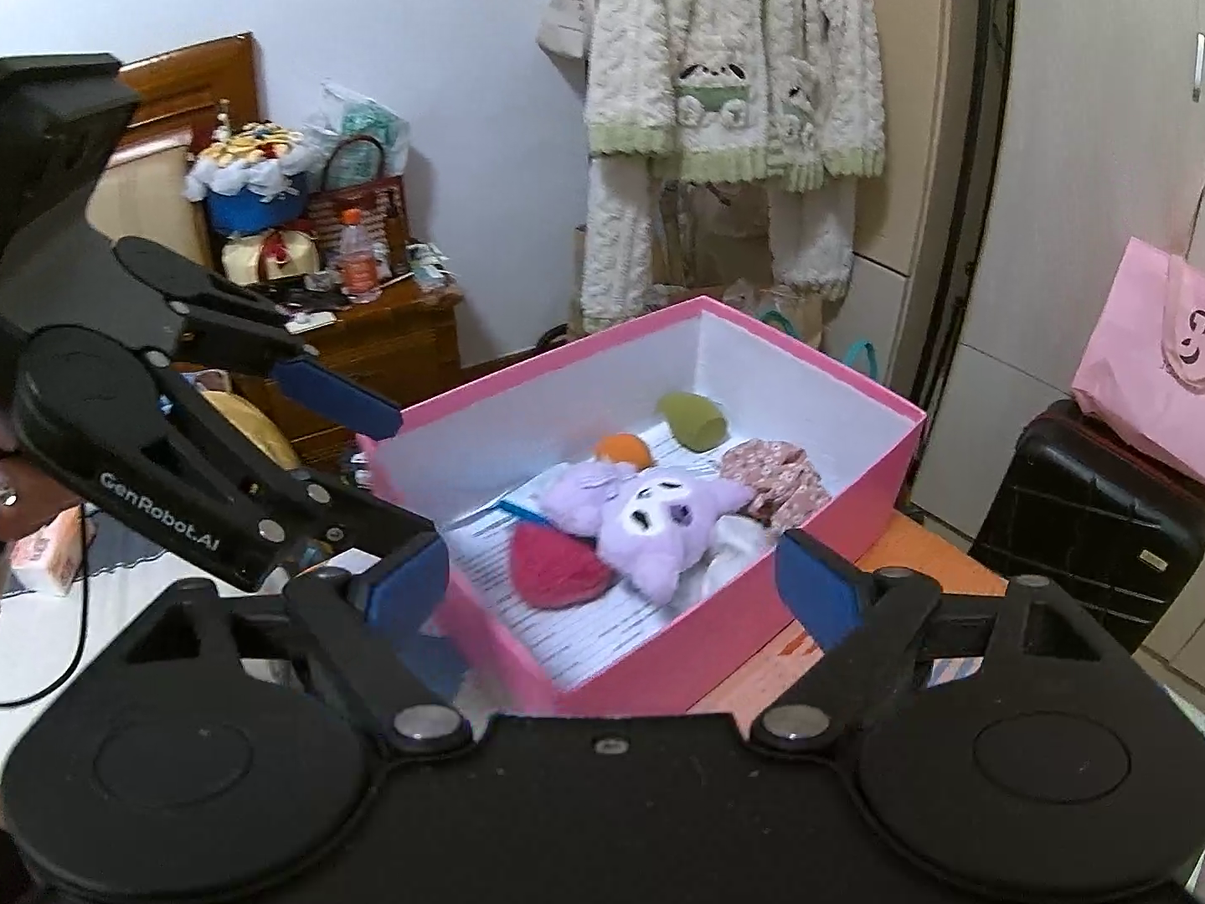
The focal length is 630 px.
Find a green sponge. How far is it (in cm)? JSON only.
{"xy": [695, 421], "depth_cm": 48.5}
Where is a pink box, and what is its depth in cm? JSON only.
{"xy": [486, 436], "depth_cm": 40.1}
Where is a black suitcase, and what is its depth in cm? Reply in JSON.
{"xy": [1086, 511], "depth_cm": 67.0}
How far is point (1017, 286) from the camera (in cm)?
85.9
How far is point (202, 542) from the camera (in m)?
0.124
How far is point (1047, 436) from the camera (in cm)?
73.5
